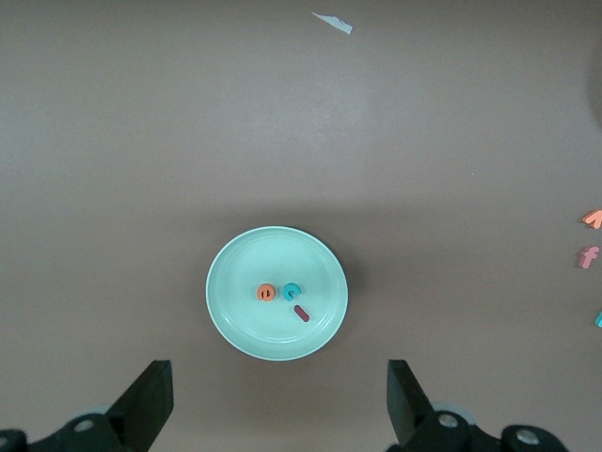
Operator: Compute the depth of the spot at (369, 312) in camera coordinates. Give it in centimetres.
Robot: About 53cm
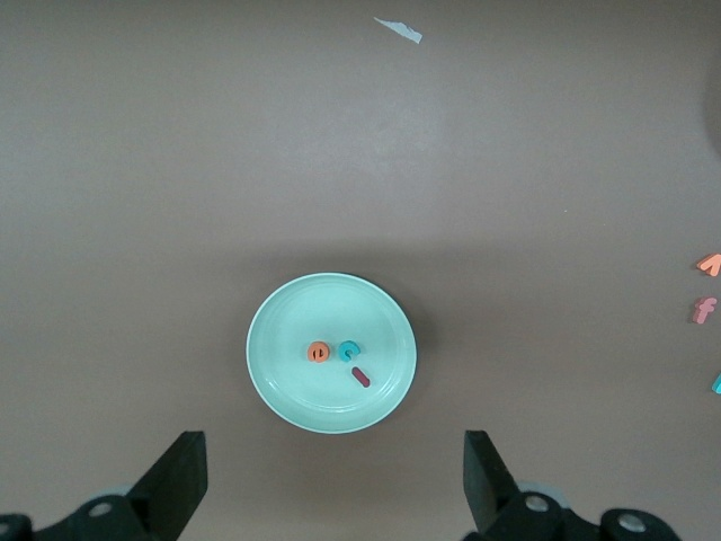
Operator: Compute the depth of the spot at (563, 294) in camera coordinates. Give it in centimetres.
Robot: About 51cm
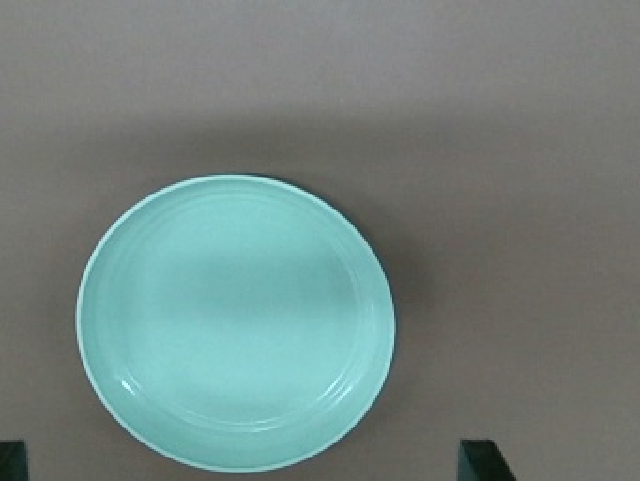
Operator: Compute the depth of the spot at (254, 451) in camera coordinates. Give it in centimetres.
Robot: About 48cm
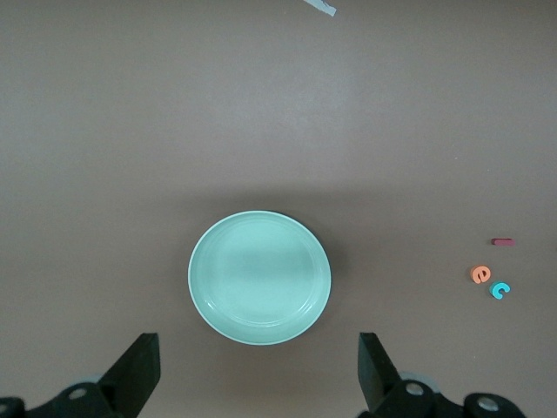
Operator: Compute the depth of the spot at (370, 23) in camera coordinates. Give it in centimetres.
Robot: About 42cm
